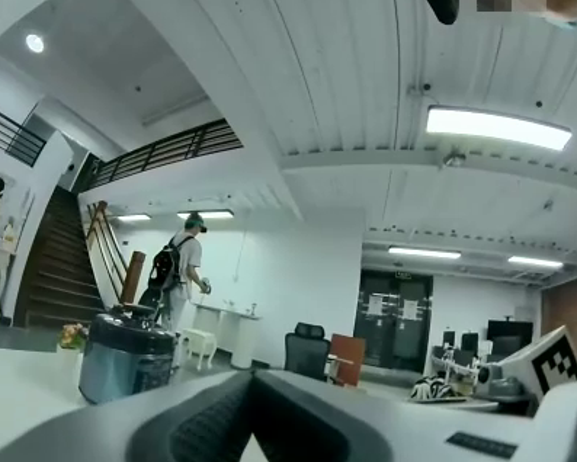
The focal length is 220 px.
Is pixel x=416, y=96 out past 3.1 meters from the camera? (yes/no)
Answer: no
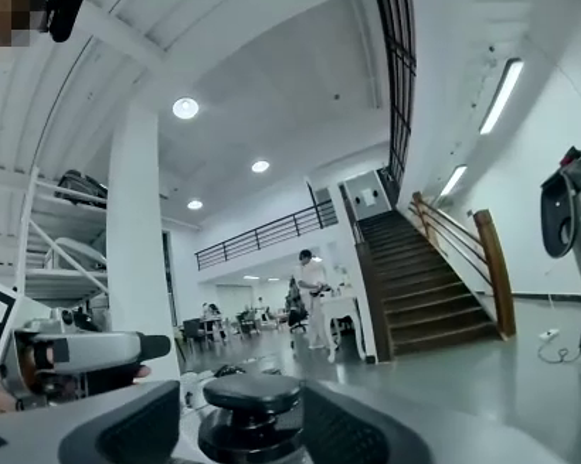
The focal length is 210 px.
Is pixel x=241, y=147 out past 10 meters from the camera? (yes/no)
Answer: no
